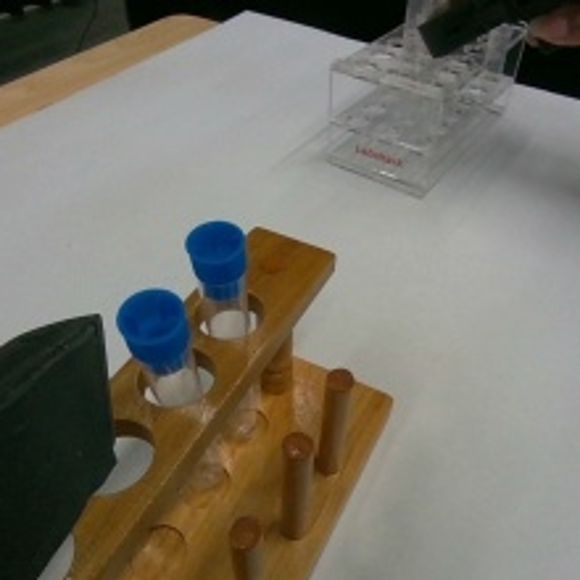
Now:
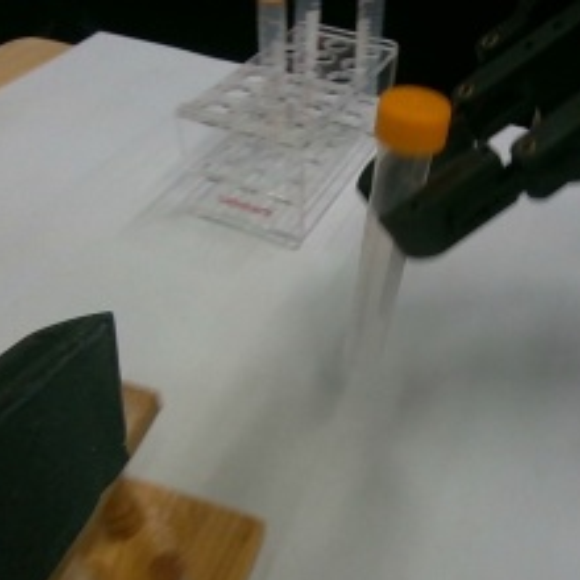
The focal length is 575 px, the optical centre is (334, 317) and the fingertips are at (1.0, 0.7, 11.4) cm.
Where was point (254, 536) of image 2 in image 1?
[384, 407]
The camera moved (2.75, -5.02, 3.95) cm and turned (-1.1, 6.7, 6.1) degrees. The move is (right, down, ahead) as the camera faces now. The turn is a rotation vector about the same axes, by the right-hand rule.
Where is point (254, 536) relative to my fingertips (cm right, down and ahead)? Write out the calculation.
Match in image 1: (384, 407)
Lens distortion: small
Corrected for the turn = (384, 407) rotated by (1.1, -6.7, -6.1) degrees = (325, 393)
Disparity in y = 393 − 536 = -143 px
Pixels from centre = 393 − 317 = 76 px
Depth = (focal length × move down − pixels from centre × move ahead) / disparity = (575 × (-5.02) − 76 × 3.95) / (-143) = (-2886.5 − 300.2) / (-143) = -3186.7 / (-143) = 22.3 cm
Right of the camera = (x − centre x) × depth / focal length = (254 − 334) × 22.3 / 575 = -3.1 cm
Down from the camera = (y − centre y) × depth / focal length = (536 − 317) × 22.3 / 575 = 8.5 cm
Offset = (right, down, depth) − fingertips = (-3.1, 8.5, 22.3) − (1.0, 0.7, 11.4) = (-4.1, 7.8, 10.9) cm
Between the fingers? no
